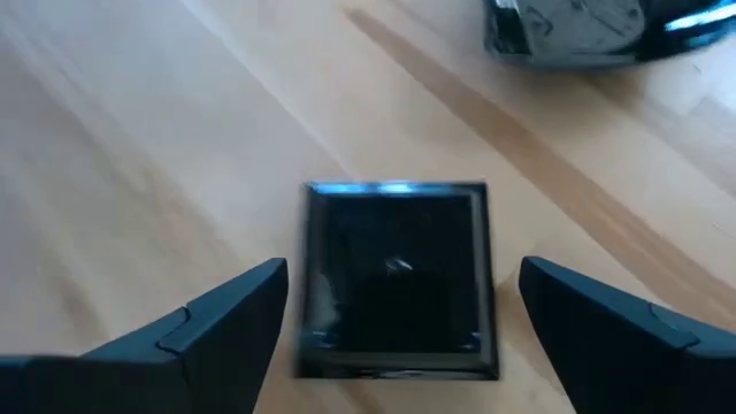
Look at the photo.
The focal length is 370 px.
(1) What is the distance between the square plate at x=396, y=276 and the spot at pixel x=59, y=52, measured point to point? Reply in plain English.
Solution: Going straight from the square plate at x=396, y=276 to the spot at pixel x=59, y=52 covers 163 millimeters.
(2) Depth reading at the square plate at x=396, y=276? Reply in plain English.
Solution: From the lens, the square plate at x=396, y=276 is about 112 millimeters away.
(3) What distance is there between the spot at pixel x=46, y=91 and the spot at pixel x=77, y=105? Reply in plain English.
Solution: distance from the spot at pixel x=46, y=91 to the spot at pixel x=77, y=105 is roughly 15 millimeters
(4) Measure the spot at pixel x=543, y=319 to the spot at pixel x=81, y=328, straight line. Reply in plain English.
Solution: A string stretched from the spot at pixel x=543, y=319 to the spot at pixel x=81, y=328 would measure 139 millimeters.
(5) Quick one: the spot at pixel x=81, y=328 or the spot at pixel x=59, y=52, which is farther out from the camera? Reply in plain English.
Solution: When the spot at pixel x=59, y=52 and the spot at pixel x=81, y=328 are compared by camera distance, the farther is the spot at pixel x=59, y=52.
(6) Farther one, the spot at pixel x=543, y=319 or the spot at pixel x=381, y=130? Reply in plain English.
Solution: Depth comparison of the spot at pixel x=543, y=319 and the spot at pixel x=381, y=130: the farther is the spot at pixel x=381, y=130.
